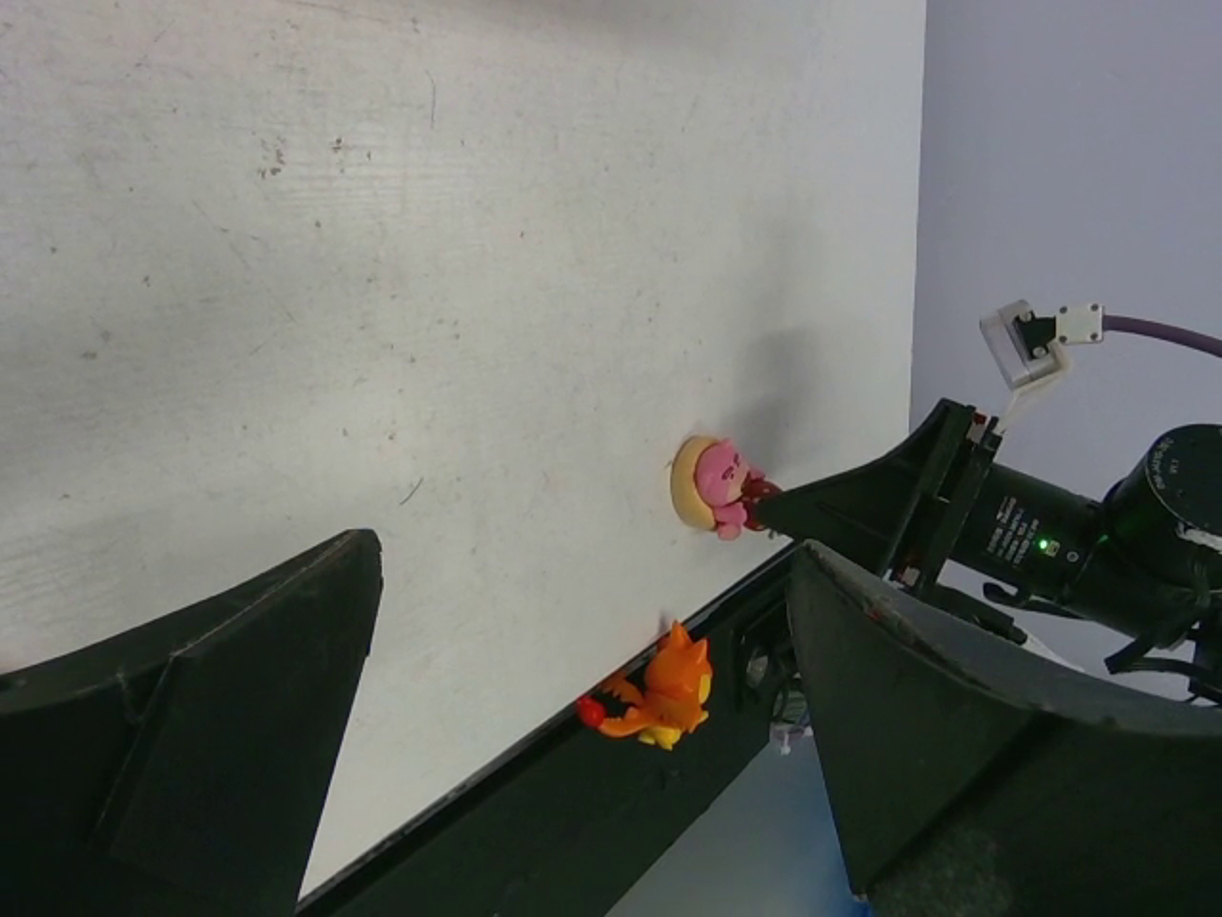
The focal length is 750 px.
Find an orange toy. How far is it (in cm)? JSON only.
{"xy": [663, 711], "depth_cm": 42.8}
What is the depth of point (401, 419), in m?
0.291
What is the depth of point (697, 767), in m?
0.516
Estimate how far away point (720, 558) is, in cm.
50.3
